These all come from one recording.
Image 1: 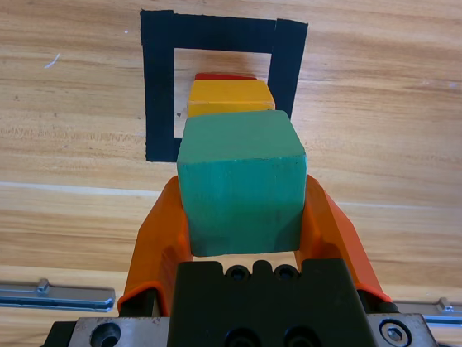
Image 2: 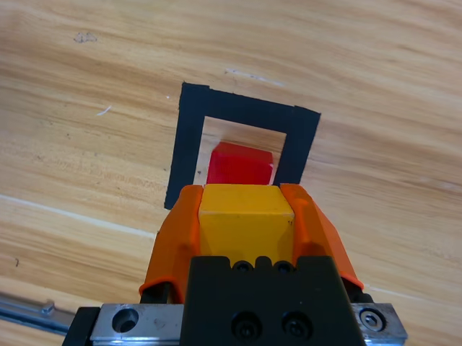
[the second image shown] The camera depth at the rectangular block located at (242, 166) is 18 cm.
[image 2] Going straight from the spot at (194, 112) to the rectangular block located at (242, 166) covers 6 cm.
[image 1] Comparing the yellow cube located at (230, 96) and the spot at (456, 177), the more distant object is the spot at (456, 177).
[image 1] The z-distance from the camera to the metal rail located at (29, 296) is 30 cm.
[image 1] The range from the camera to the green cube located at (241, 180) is 11 cm.
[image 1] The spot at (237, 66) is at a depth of 21 cm.
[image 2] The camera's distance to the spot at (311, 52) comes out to 19 cm.
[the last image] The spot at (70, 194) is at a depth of 25 cm.
